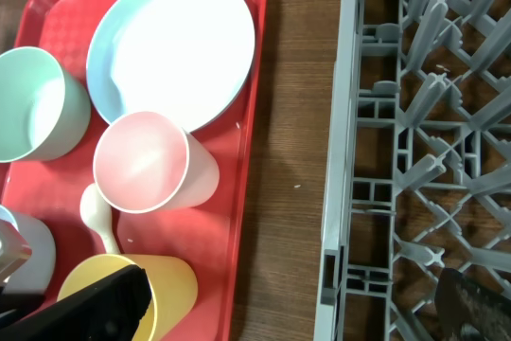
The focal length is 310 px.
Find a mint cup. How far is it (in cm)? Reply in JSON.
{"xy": [27, 104], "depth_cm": 34.7}
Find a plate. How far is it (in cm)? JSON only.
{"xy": [169, 57], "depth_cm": 32.8}
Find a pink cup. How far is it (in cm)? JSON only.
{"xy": [145, 162], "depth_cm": 26.9}
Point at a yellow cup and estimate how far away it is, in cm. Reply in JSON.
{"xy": [165, 278], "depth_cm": 22.8}
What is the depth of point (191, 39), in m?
0.326
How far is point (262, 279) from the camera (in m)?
0.274
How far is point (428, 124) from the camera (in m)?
0.255
